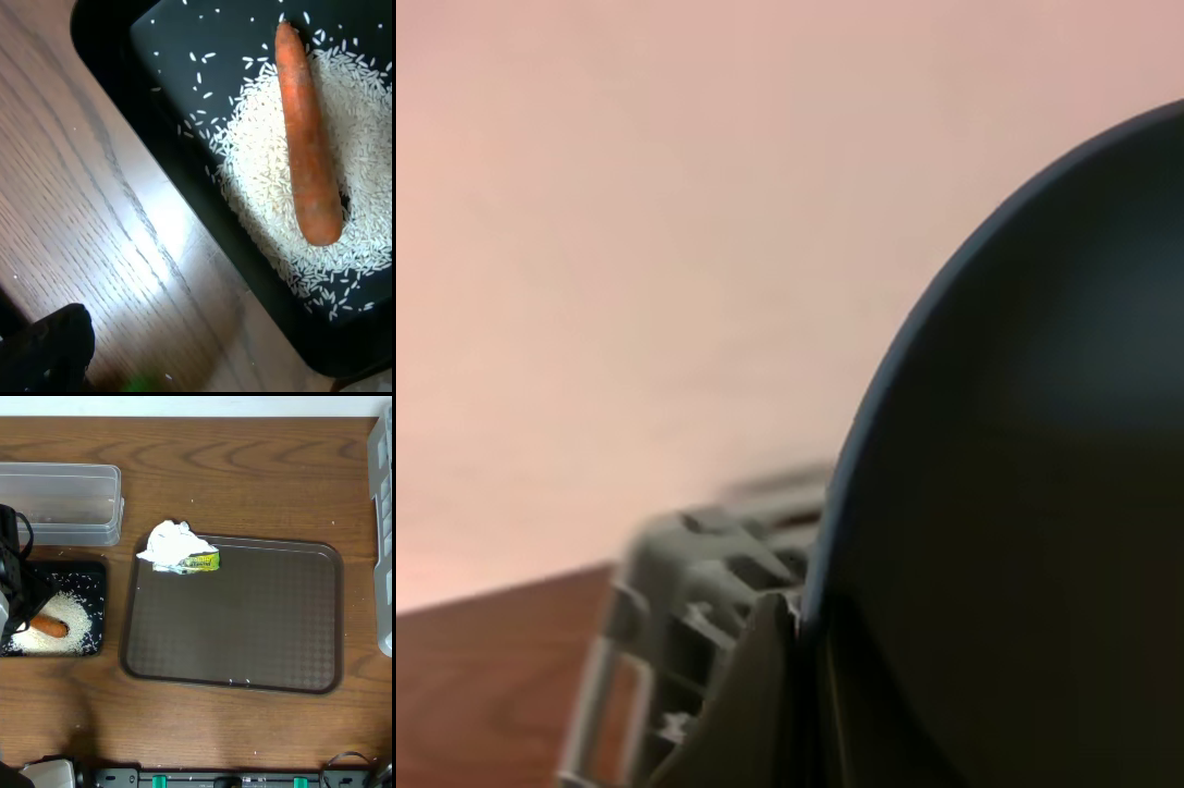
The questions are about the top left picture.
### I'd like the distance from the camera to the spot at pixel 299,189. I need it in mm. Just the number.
207

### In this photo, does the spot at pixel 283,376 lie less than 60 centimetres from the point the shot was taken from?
Yes

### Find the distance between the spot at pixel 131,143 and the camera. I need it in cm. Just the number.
25.3

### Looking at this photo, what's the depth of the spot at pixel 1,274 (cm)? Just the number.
30.2

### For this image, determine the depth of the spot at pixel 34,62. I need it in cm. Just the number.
25.8

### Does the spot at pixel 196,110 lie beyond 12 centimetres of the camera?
Yes

